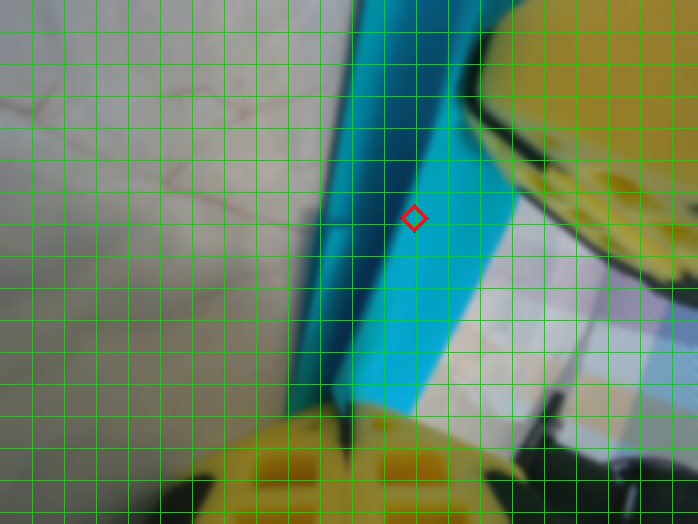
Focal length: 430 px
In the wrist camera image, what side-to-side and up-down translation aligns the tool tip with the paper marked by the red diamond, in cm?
right 1.5 cm / up 4.0 cm
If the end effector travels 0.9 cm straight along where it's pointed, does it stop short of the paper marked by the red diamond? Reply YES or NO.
YES
